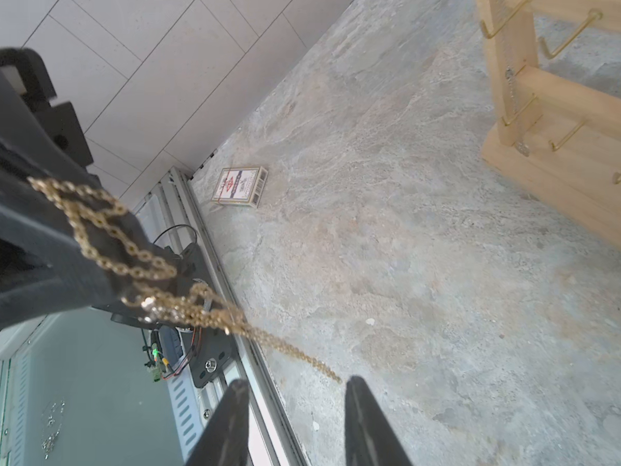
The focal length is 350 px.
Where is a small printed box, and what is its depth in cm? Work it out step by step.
Position in the image: (241, 186)
Edge pixels: (238, 206), (241, 167)
Apparent size = √((241 - 238)² + (206 - 167)²) = 39 px
True size ≈ 6.3 cm
Depth = focal length × true size / apparent size = 350 × 6.3 / 39 = 56.5 cm
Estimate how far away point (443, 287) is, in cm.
34.0
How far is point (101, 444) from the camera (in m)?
0.51
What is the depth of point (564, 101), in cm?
25.8
